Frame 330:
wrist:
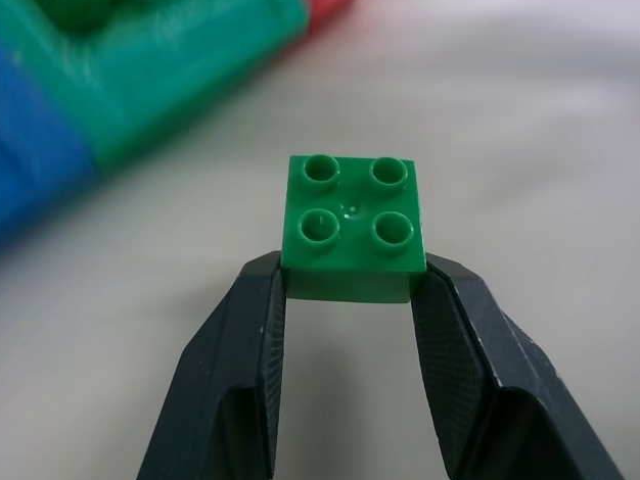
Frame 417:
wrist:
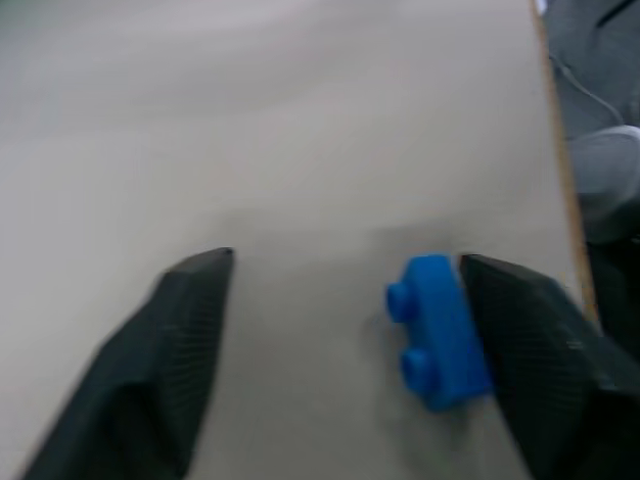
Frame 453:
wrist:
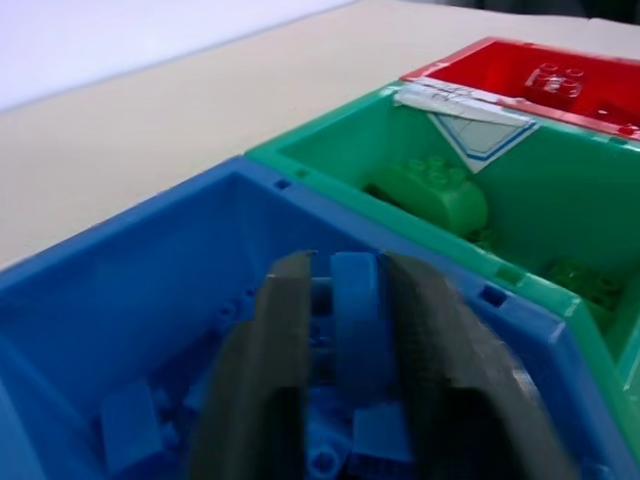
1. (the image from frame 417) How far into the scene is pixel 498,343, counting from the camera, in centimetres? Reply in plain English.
Estimated at 8.2 cm.
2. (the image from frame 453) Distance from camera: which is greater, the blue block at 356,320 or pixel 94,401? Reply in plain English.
It would be pixel 94,401.
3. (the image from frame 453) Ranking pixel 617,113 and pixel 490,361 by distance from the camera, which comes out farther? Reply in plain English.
I think pixel 617,113.
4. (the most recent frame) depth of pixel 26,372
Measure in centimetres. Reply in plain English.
Its depth is about 14.4 cm.
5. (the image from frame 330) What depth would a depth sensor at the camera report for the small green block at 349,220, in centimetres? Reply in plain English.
Approximately 9.3 cm.
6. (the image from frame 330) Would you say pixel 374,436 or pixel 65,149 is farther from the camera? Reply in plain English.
Farther: pixel 65,149
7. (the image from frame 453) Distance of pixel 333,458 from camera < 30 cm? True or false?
true
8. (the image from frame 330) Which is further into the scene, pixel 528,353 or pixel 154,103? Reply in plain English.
My answer is pixel 154,103.
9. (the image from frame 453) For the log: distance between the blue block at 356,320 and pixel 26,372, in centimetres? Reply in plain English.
~13.3 cm
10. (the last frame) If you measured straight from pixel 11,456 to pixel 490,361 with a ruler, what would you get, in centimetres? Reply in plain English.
About 11.7 cm apart.
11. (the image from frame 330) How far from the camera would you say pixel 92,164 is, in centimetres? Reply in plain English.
Close to 13.2 cm.
